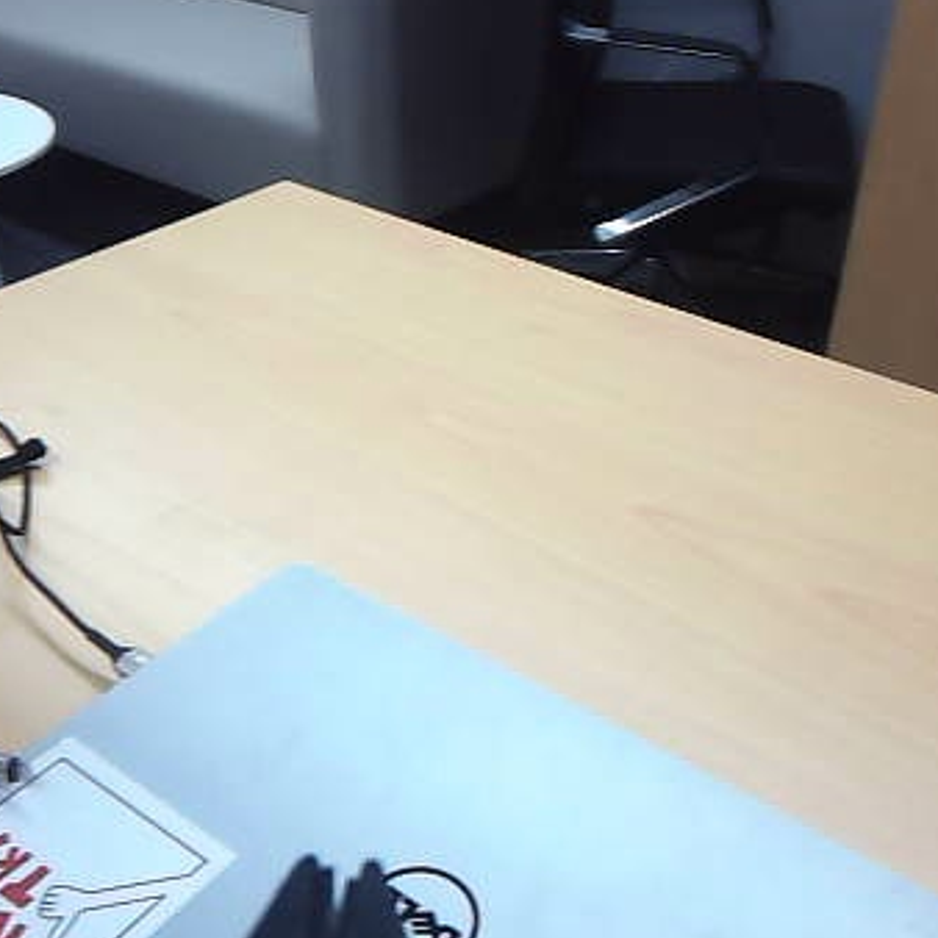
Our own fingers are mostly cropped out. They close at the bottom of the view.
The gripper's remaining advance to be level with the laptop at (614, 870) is 8.9in.
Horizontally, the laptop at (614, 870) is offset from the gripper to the right.
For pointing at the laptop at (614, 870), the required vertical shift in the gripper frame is down.
